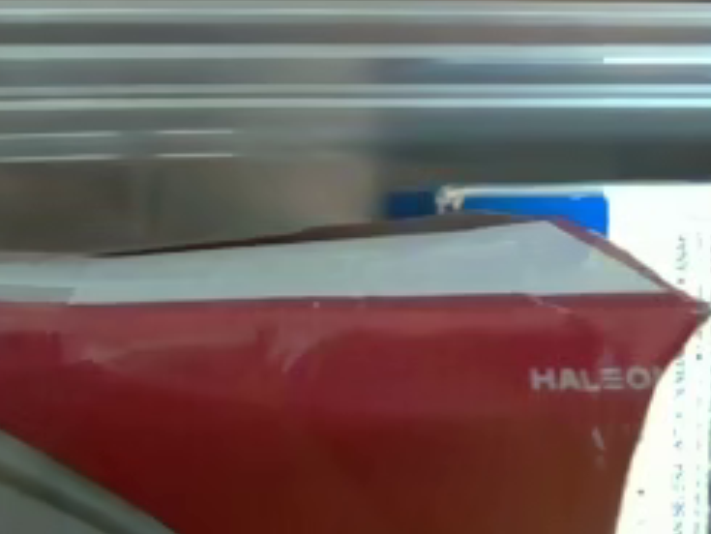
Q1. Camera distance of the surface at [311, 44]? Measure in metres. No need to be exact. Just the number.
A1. 0.19

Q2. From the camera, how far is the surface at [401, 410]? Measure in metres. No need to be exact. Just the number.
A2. 0.06

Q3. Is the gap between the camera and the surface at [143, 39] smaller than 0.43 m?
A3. Yes.

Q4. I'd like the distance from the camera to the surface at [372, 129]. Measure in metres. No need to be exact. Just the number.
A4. 0.19

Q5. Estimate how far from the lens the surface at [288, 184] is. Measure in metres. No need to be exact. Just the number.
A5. 0.19

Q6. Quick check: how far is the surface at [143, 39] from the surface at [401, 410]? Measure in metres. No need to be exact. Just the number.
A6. 0.14

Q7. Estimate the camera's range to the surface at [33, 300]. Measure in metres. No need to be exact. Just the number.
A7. 0.06

